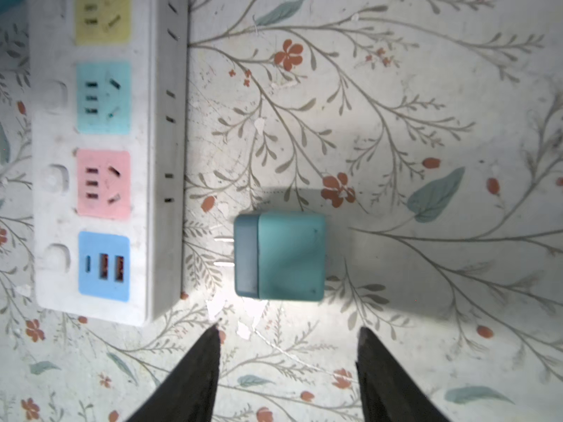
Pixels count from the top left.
**Question:** distance from camera to the point at <193, 187>? No need to be exact. Reply in plain English.
**Answer:** About 15 centimeters from the camera.

**Question:** As seen in the photo, which lies farther from the camera: the point at <231, 83> or the point at <123, 349>? Reply in plain English.
**Answer:** It's the point at <123, 349>.

**Question:** Next: the point at <55, 329> or the point at <478, 304>, which is closer to the camera? Reply in plain English.
**Answer:** The point at <478, 304> sits closer.

